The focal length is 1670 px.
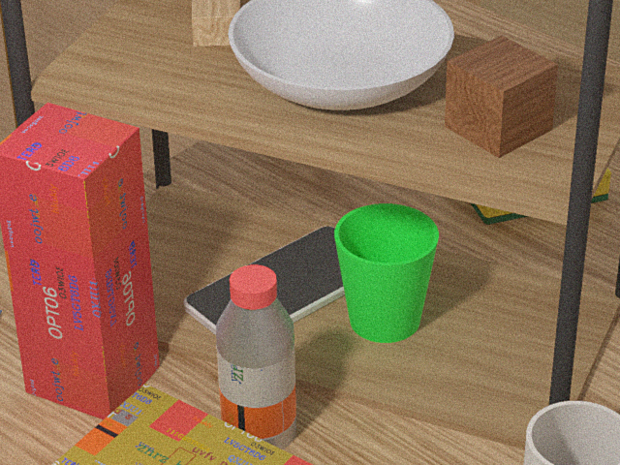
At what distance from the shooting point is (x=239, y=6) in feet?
3.879

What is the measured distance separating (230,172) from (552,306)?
1.029 ft

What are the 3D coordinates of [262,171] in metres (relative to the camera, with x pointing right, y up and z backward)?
(-0.040, 0.051, -1.411)

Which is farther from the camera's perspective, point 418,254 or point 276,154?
point 418,254

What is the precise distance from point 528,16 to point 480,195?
6.095ft

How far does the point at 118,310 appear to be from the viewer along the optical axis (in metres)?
1.130

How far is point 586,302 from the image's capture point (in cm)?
125.5

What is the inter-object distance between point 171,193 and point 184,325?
17.1cm

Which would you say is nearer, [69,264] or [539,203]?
[539,203]

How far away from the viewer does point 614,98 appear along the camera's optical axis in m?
1.122

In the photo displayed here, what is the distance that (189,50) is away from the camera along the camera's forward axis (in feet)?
3.868

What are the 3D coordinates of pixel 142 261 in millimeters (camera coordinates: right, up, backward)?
(-114, -20, -1143)

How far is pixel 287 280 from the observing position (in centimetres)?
126.7

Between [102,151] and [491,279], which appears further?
[491,279]

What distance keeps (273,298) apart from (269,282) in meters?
0.012

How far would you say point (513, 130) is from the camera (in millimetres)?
1063

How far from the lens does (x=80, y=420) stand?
116.7cm
